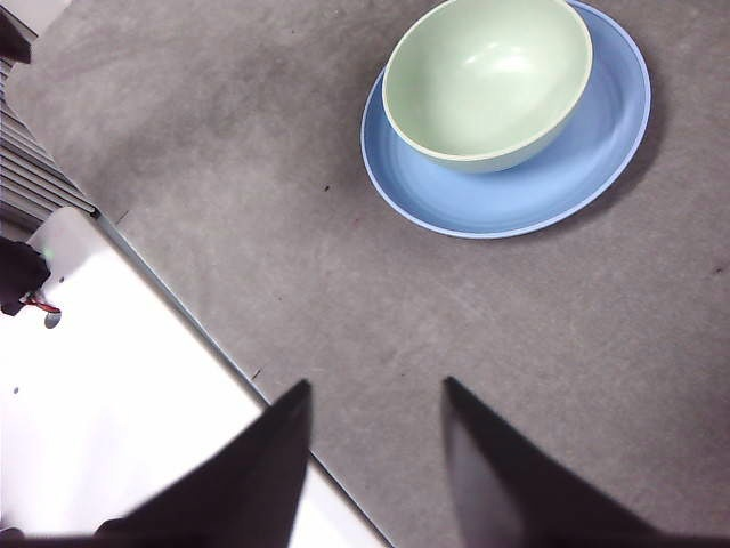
Check the distance from my fingertips to the bowl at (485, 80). 33.5 cm.
I need the approach-axis distance from the fingertips to the blue plate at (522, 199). 25.0 cm.
Quick one: lateral offset from the jaws to the blue plate? 10.4 cm to the right.
